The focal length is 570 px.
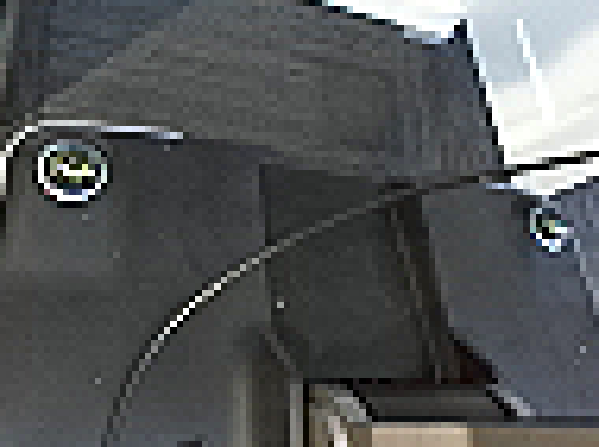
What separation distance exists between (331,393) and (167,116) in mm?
537

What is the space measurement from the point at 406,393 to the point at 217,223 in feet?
0.710

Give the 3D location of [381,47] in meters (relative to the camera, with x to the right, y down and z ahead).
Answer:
(0.151, -0.327, 1.056)

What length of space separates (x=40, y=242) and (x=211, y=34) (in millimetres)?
569

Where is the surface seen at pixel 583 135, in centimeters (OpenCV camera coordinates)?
(40.8, -12.7, 83.1)

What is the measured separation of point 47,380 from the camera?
39.2cm

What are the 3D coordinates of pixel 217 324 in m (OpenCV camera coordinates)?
(-0.068, 0.084, 0.467)

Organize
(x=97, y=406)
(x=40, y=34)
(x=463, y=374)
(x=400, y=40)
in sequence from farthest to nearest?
(x=400, y=40) > (x=40, y=34) > (x=463, y=374) > (x=97, y=406)

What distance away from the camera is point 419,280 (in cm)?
61.2

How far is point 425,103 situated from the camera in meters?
1.061

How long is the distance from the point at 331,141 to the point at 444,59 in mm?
346

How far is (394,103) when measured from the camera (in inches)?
40.46

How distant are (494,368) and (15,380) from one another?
438 mm

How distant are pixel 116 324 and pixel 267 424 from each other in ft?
0.461

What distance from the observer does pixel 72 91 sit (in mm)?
768

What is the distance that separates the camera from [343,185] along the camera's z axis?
65.2 centimetres

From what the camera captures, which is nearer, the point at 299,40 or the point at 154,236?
the point at 154,236

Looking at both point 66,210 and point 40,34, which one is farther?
point 40,34

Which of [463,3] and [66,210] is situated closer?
[66,210]

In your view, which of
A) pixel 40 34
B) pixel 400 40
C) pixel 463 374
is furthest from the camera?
pixel 400 40

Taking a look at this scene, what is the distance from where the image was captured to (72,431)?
0.386 meters

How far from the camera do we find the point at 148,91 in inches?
32.30

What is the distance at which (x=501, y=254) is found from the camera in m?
0.651
